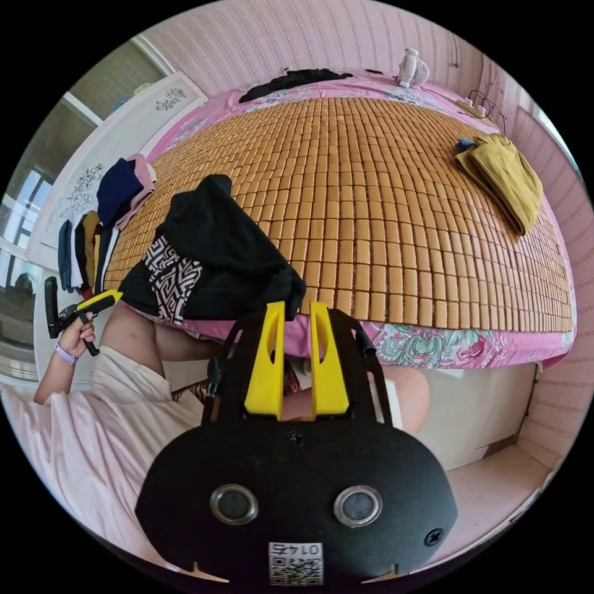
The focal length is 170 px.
[request] Which is nearer in depth, the spot at (x=417, y=209) or the spot at (x=238, y=202)?
[reply] The spot at (x=417, y=209)
[request] Quick one: depth of the spot at (x=375, y=182)? Roughly is fine.
[reply] 239 millimeters
[request] The spot at (x=264, y=164) — depth? Roughly is fine.
[reply] 309 millimeters
